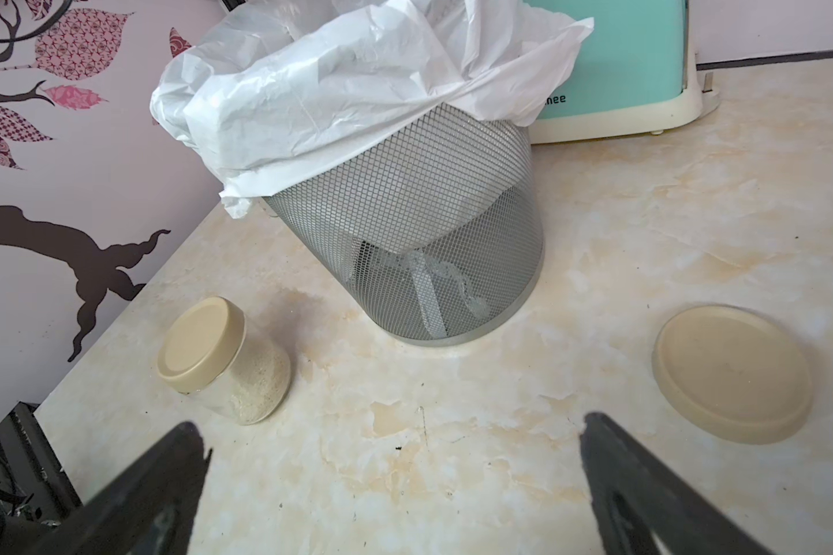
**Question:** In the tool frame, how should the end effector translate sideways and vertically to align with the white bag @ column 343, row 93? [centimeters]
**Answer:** left: 2.5 centimeters, up: 5.6 centimeters

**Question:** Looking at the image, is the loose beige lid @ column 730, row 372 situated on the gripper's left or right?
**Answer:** right

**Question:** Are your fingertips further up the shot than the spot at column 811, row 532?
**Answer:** yes

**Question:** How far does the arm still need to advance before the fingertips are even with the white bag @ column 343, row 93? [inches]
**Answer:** approximately 4.9 inches

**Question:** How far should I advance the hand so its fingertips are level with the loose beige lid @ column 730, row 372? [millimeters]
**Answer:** approximately 134 millimeters

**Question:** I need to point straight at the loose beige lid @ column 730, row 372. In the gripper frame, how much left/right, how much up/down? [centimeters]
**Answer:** right: 23.0 centimeters, down: 11.8 centimeters

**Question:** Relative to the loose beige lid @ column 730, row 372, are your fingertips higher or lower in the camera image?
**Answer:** lower

